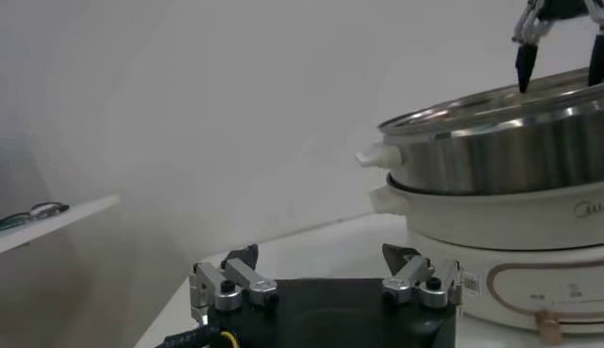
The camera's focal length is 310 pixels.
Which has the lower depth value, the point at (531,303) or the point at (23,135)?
point at (531,303)
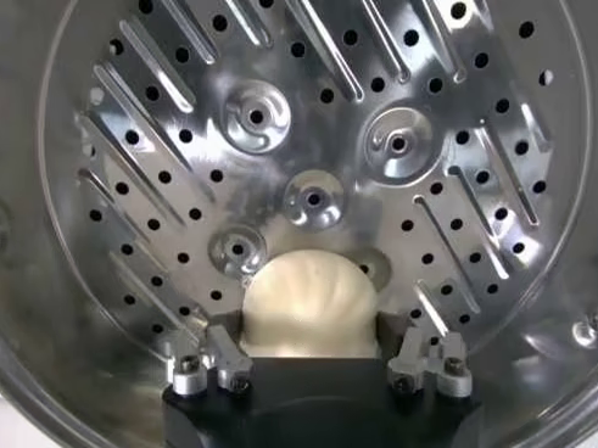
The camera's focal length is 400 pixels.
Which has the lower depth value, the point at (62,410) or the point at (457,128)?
point at (62,410)
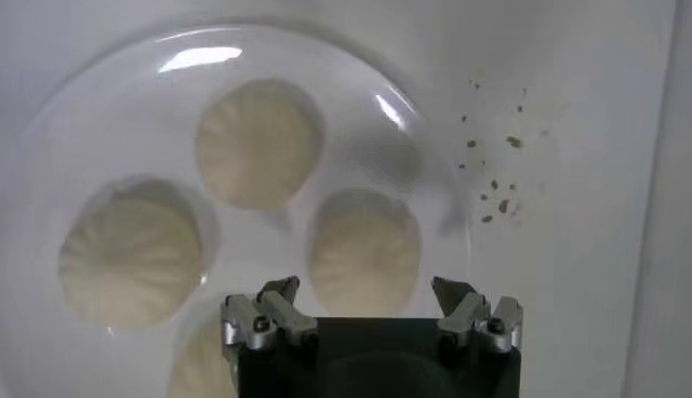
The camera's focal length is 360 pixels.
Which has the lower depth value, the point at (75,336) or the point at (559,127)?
point at (75,336)
